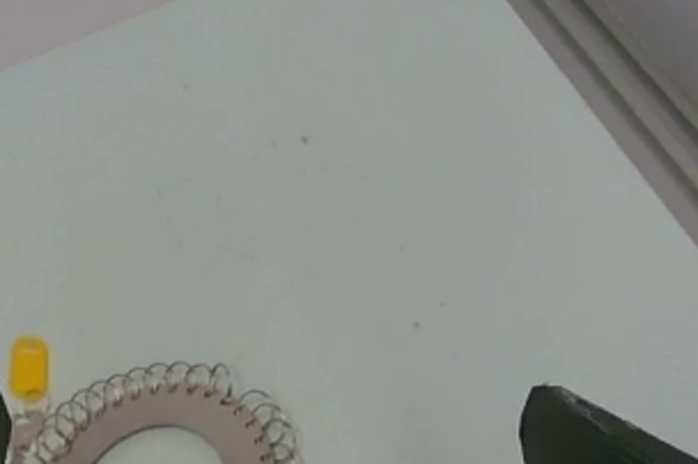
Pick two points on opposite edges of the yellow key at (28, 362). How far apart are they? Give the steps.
Physical size ≈ 4.2 cm
Opposite edges: (28, 336), (28, 403)
Size in the image = 403 − 336 = 67 px
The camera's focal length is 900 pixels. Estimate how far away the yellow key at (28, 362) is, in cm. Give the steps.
Distance = focal length × physical size / size in the image = 900 × 4.2 / 67 = 56.4 cm
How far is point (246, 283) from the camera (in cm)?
53.0
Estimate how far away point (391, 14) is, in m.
0.64
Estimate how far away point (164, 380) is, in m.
0.51
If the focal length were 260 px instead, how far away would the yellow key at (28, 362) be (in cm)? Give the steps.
Distance = focal length × physical size / size in the image = 260 × 4.2 / 67 = 16.3 cm
